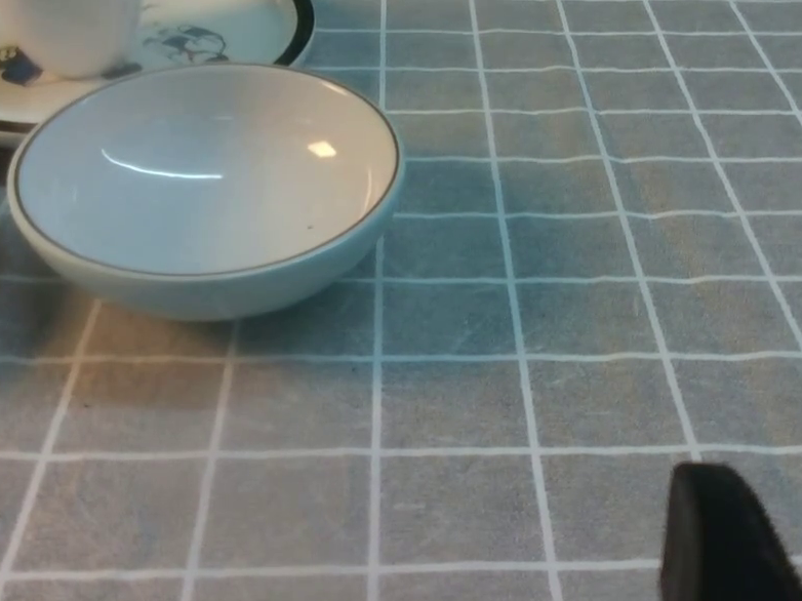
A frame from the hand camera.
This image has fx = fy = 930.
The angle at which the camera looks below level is 43°.
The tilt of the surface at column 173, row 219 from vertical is 75°.
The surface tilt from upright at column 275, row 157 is 43°.
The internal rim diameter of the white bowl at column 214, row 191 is 121 millimeters.
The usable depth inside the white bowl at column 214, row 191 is 40 millimeters.
